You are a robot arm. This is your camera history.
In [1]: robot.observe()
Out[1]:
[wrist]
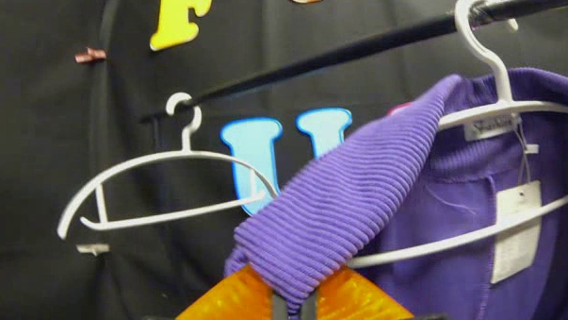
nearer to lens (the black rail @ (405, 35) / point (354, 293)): point (354, 293)
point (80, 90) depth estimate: 83.3cm
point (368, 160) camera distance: 14.3cm
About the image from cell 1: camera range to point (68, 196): 76.4cm
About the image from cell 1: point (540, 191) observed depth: 16.4cm
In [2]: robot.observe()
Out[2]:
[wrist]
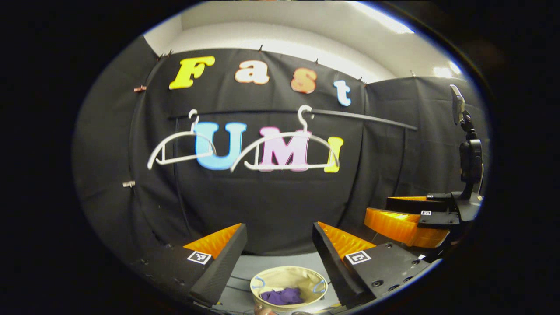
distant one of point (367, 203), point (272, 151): point (367, 203)
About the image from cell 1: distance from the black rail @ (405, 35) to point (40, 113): 97.7cm
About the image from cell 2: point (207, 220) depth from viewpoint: 78.9cm
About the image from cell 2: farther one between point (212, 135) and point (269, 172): point (269, 172)
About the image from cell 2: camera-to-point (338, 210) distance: 110.1cm
